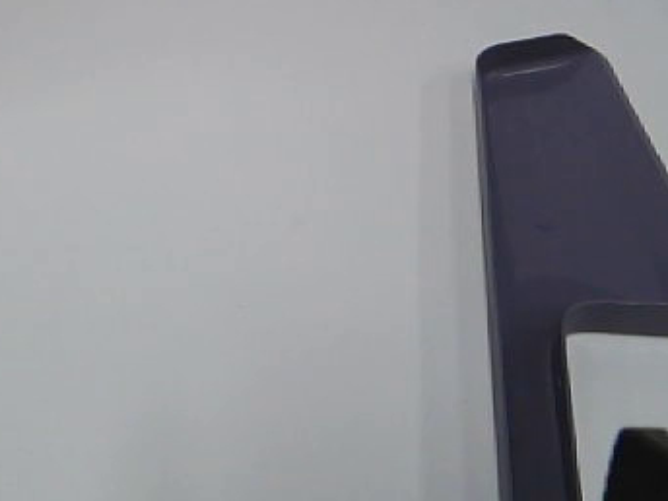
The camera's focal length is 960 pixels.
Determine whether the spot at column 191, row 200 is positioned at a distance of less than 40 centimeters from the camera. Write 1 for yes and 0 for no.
0
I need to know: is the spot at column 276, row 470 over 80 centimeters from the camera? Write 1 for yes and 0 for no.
0
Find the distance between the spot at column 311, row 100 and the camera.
56.8 centimeters
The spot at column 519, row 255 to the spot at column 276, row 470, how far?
16.9 centimeters
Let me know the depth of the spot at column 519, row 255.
49.5 centimeters
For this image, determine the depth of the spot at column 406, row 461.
42.1 centimeters
